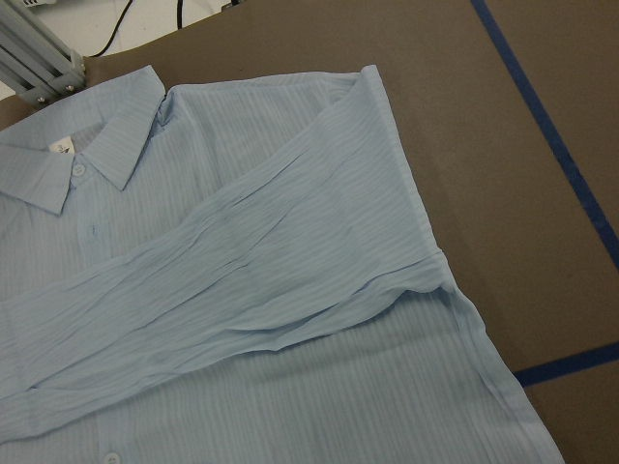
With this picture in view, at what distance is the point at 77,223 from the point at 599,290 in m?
0.41

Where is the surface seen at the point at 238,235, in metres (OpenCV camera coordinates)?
(-0.058, 0.004, 0.361)

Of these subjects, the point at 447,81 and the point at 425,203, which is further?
the point at 447,81

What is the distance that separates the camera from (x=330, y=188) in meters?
0.35

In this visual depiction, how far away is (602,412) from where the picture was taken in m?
0.27

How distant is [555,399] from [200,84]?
1.253 feet

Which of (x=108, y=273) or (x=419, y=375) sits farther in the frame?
(x=108, y=273)

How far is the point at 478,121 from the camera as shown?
346 millimetres

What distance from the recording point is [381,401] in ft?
0.97

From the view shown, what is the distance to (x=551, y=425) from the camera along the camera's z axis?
0.891 ft

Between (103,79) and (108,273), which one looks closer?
(108,273)

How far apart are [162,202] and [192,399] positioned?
167 millimetres

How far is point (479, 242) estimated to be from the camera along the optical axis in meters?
0.32

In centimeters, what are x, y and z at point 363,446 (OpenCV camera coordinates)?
(3.4, 13.9, 28.9)

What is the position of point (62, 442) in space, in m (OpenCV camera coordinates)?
(-0.188, 0.161, 0.338)

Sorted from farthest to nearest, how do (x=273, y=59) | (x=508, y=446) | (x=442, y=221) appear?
1. (x=273, y=59)
2. (x=442, y=221)
3. (x=508, y=446)

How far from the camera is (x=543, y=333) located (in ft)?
0.95

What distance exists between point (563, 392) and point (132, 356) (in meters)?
0.30

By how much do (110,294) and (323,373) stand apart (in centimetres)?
19.0

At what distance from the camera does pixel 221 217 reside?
1.214 feet

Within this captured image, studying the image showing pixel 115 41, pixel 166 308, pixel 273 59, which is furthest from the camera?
pixel 115 41

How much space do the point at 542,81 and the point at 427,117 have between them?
9.0cm

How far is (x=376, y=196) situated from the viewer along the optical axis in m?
0.34
